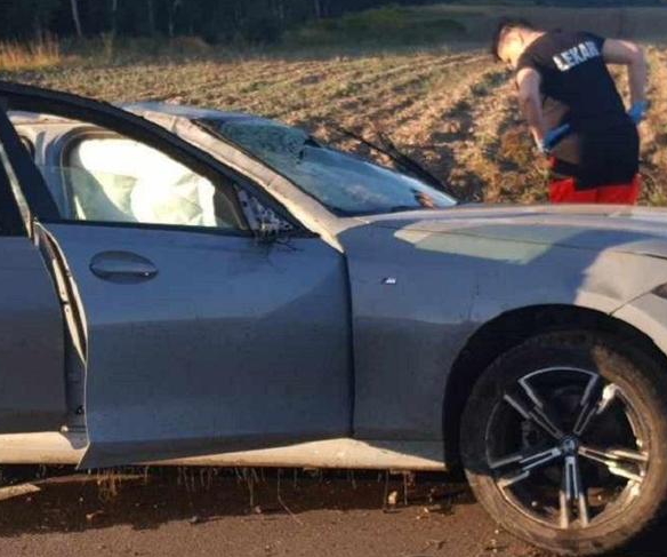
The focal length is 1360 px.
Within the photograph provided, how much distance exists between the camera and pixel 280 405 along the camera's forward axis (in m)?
4.55

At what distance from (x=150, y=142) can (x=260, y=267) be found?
2.21 ft

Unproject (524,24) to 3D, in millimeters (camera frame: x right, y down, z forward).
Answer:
(984, -1307, 7111)

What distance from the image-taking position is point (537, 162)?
14.5 meters

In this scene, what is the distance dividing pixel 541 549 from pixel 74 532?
1661mm

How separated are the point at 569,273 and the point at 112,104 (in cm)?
186

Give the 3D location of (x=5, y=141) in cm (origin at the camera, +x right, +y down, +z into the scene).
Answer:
(-117, -49, 484)

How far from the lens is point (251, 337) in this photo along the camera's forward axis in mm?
4517

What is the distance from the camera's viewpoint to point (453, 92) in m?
28.2

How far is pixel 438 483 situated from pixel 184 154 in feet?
5.27

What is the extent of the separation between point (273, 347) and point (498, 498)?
0.90 meters

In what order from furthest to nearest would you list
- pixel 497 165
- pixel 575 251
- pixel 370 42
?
pixel 370 42 > pixel 497 165 > pixel 575 251

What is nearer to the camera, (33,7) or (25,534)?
(25,534)

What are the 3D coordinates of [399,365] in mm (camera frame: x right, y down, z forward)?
(218, 289, 4558)

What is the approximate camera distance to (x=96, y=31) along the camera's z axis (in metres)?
70.0

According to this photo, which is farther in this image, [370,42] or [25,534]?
[370,42]

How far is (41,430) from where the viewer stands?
4707 millimetres

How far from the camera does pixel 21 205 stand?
480 cm

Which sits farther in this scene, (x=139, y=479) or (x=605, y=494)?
(x=139, y=479)

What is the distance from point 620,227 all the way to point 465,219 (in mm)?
534

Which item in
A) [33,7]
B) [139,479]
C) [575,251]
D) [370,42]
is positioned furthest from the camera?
[370,42]

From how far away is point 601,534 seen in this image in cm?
442

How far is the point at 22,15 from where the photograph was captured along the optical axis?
60303mm
